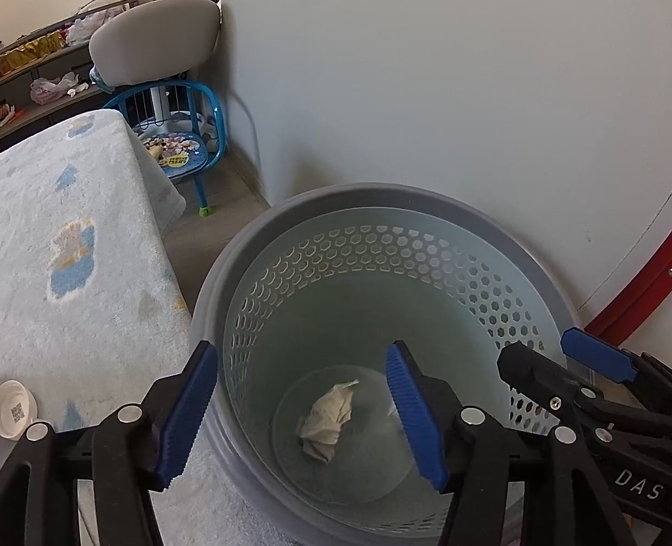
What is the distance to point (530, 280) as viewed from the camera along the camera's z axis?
24.0cm

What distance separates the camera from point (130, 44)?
55.4cm

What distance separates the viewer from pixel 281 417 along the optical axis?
34.1 centimetres

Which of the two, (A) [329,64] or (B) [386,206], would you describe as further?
(A) [329,64]

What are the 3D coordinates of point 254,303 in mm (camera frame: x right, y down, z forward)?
(-58, 22, 232)

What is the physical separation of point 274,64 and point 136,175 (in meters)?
0.453

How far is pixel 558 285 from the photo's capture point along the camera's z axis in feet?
0.722

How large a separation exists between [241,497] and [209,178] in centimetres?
102.3

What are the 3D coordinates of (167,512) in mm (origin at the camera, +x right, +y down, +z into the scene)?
(-81, 122, 120)

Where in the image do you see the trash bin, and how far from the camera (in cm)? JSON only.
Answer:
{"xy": [408, 206], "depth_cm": 27.2}

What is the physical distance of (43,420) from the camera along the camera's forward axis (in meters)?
0.130

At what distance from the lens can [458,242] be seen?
0.280 metres

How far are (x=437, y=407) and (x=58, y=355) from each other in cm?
22.4

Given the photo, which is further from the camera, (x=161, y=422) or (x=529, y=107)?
(x=529, y=107)

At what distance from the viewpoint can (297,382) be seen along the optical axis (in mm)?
372

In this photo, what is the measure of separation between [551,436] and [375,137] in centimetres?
45.1

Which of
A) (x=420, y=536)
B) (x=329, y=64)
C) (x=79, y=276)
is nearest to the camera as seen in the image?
(x=420, y=536)

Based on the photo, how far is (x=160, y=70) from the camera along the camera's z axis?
680 mm
